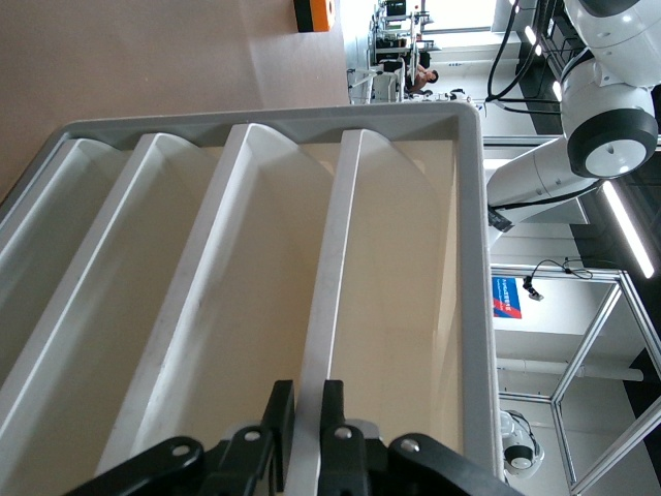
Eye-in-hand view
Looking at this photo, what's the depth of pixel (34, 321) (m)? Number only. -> 0.238
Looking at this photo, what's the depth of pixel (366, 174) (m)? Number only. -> 0.236
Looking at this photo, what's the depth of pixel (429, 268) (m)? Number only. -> 0.240
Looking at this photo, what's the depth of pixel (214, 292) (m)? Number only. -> 0.206
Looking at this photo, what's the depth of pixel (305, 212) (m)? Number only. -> 0.263
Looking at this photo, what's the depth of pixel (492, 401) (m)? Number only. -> 0.141
